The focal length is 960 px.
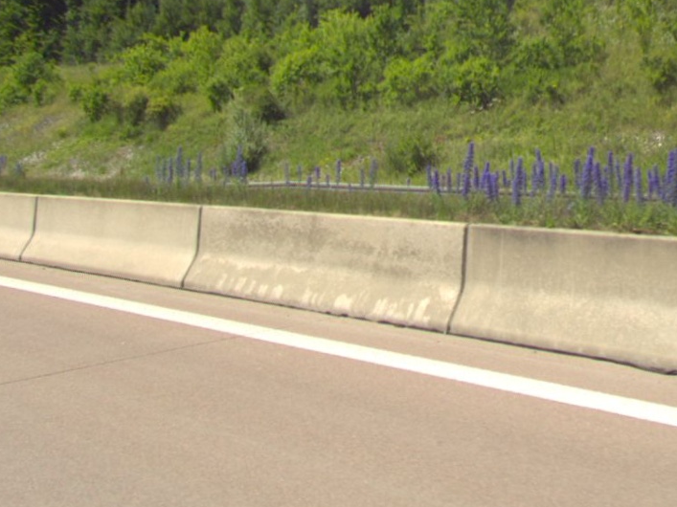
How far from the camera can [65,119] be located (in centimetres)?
7573

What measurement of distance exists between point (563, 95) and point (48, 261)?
1232 inches

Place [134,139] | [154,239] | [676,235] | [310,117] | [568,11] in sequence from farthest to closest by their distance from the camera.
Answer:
[134,139] → [310,117] → [568,11] → [154,239] → [676,235]

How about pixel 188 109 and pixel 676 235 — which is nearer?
pixel 676 235

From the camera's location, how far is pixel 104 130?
64.7 meters

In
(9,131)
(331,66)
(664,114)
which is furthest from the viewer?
(9,131)

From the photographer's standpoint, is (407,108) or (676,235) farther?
(407,108)

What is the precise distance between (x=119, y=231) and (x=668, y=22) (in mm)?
37820

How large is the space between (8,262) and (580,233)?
838 cm

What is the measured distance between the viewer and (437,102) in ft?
151

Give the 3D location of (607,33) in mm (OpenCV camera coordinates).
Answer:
(13901, -10967, 47446)

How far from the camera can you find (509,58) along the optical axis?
4223 centimetres

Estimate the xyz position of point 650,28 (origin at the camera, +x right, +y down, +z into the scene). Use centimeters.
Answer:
(1356, -942, 3967)

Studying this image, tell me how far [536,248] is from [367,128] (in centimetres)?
3964

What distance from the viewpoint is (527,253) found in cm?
697

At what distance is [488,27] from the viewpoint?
153 feet

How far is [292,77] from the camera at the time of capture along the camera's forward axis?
54.0 m

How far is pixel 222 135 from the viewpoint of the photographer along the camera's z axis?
53.9m

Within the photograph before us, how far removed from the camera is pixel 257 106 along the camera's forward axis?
53509 mm

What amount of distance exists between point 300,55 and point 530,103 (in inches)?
775

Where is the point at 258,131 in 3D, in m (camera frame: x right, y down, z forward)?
(-4.03, -6.04, 48.70)

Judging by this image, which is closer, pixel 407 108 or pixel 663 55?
pixel 663 55

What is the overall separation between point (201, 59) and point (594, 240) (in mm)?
60704
